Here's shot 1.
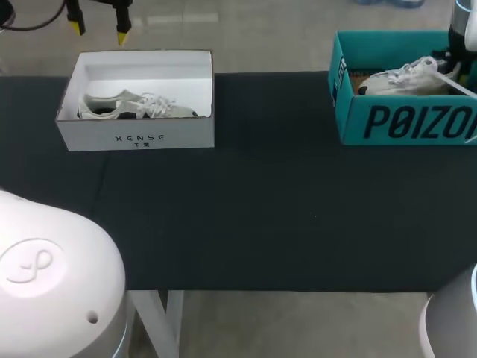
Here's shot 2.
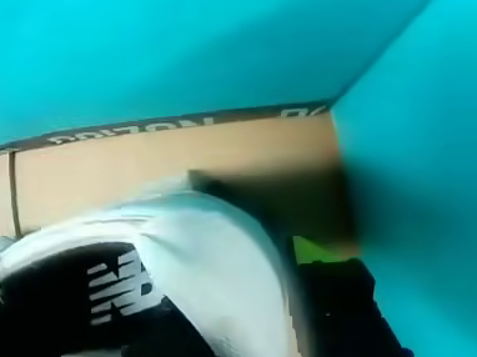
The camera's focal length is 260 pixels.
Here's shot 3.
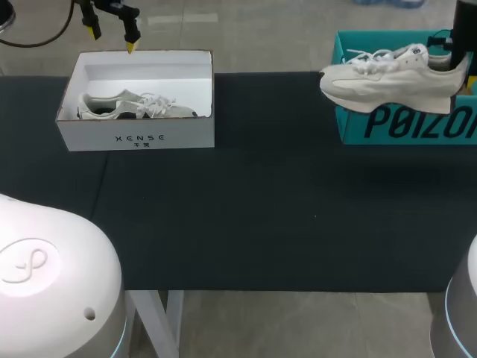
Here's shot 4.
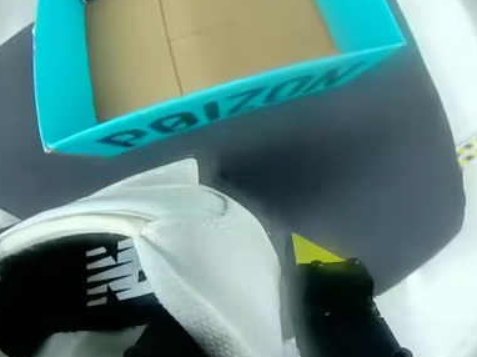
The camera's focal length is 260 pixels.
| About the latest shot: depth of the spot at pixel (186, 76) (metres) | 0.359 |
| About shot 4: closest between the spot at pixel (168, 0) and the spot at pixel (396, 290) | spot at pixel (168, 0) |
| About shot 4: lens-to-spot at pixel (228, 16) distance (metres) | 0.354 |
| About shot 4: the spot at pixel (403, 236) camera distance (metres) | 0.401 |
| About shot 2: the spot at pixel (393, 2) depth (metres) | 0.058 |
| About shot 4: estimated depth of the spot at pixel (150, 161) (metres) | 0.371 |
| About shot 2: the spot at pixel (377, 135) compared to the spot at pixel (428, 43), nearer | spot at pixel (428, 43) |
